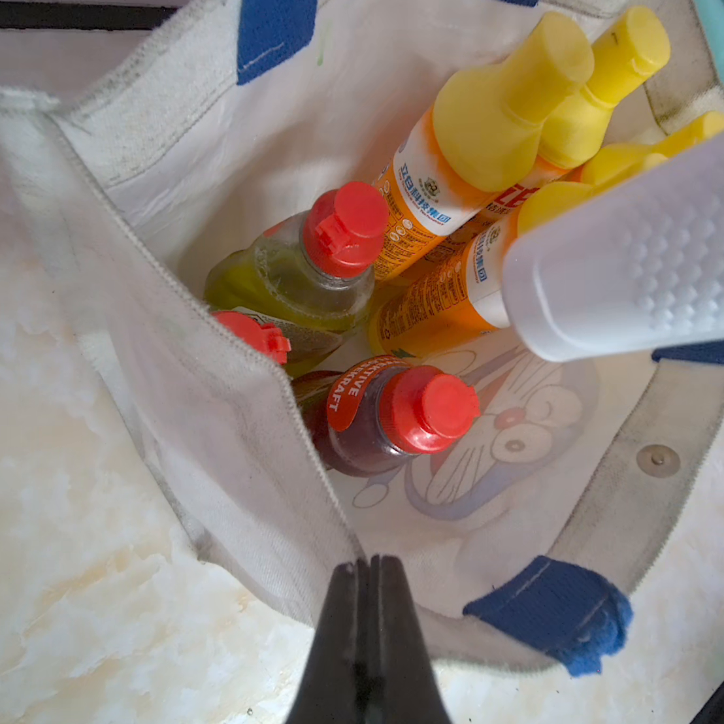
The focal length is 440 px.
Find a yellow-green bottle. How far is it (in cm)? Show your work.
Position in the image: (296, 280)
Opposite edges: (276, 225), (356, 326)
Apparent size = √((356 − 276)² + (326 − 225)²) = 129 px
Real size ≈ 5.6 cm
Depth = focal length × real size ÷ apparent size = 440 × 5.6 ÷ 129 = 19.1 cm
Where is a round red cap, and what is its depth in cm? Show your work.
Position in the image: (344, 229)
Opposite edges: (306, 220), (383, 236)
Apparent size = √((383 − 306)² + (236 − 220)²) = 79 px
Real size ≈ 3.0 cm
Depth = focal length × real size ÷ apparent size = 440 × 3.0 ÷ 79 = 16.7 cm
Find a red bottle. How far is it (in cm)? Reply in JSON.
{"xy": [392, 411], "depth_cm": 15.9}
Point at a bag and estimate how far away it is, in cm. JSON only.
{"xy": [266, 100], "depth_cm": 16.6}
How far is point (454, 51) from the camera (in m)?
0.22
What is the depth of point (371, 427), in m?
0.17
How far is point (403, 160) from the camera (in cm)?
22.9
